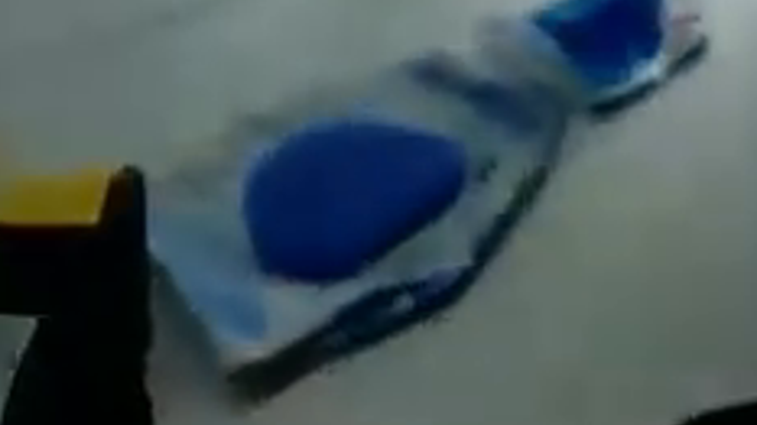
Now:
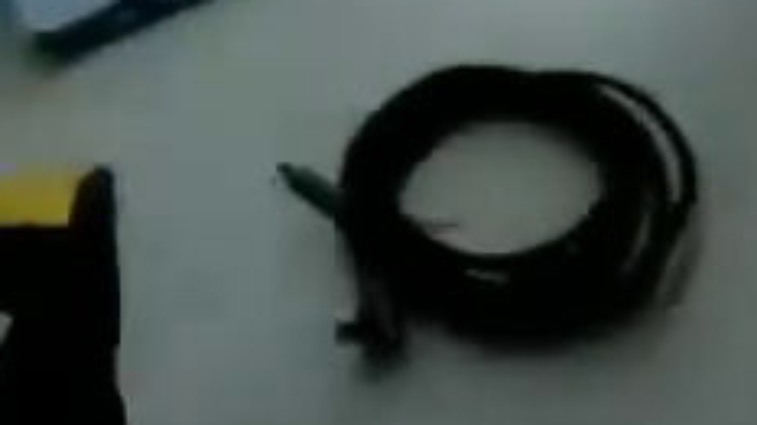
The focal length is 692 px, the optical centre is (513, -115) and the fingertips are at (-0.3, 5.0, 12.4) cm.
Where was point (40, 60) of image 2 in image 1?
[234, 391]
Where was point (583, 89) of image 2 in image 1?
out of view
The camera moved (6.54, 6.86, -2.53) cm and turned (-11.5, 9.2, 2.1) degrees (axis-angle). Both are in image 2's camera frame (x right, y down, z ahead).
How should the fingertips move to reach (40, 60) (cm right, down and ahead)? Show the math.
In image 1: (234, 391)
Lens distortion: too large to triangulate
Depth by eye ≈ 21.8 cm
Right of the camera ≈ -18.5 cm
Down from the camera ≈ 6.9 cm
Offset = (right, down, depth) − fingertips = (-18.5, 6.9, 21.8) − (-0.3, 5.0, 12.4) = (-18.2, 1.9, 9.4) cm
Is that point where the fingertips would close? no
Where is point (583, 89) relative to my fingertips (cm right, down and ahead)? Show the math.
In image 1: out of view, so can't triangulate
Depth by eye ≈ 23.7 cm
Right of the camera ≈ 2.5 cm
Down from the camera ≈ 7.2 cm
Offset = (right, down, depth) − fingertips = (2.5, 7.2, 23.7) − (-0.3, 5.0, 12.4) = (2.8, 2.2, 11.3) cm
Is that point where the fingertips would close? no
